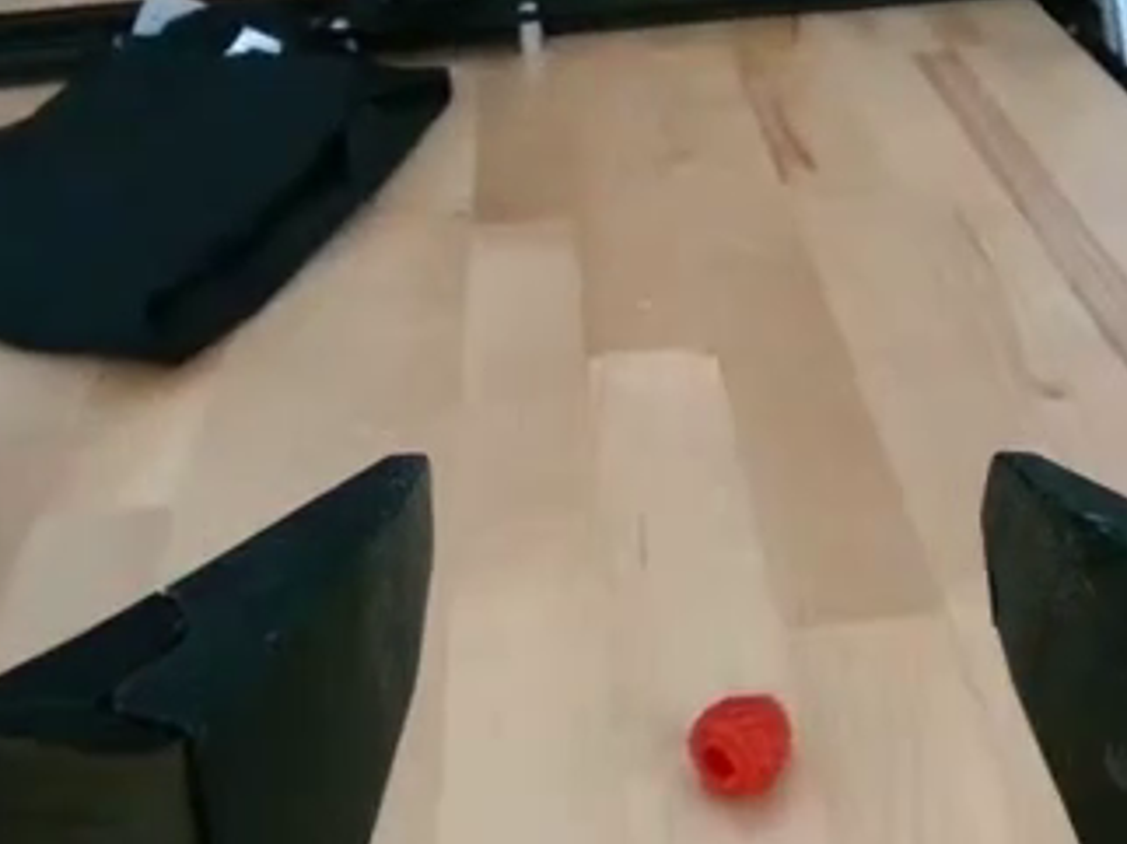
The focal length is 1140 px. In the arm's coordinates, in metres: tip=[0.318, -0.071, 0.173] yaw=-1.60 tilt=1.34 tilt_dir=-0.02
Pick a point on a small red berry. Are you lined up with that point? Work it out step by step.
Small red berry: pixel (740, 737)
Going straight down, the gripper lands: below the picture
Gap right in the picture: about 0.014 m
Gap up in the picture: about 0.090 m
Picture right, in the arm's axes = (cos(yaw), sin(yaw)) = (cos(-1.60), sin(-1.60)) = (-0.029, -1.000)
Picture up, in the arm's axes = (-sin(yaw), cos(yaw)) = (1.000, -0.029)
Move = gap right * picture right + gap up * picture up = 0.014 * (-0.029, -1.000) + 0.090 * (1.000, -0.029) = (0.090, -0.017) m
Target = tip + move = (0.318, -0.071) + (0.090, -0.017) = (0.408, -0.088) m
Distance to move = sqrt(0.090^2 + (-0.017)^2) = 0.092 m
Lined up (within 0.02 m)? 0.092 >= 0.02, so no
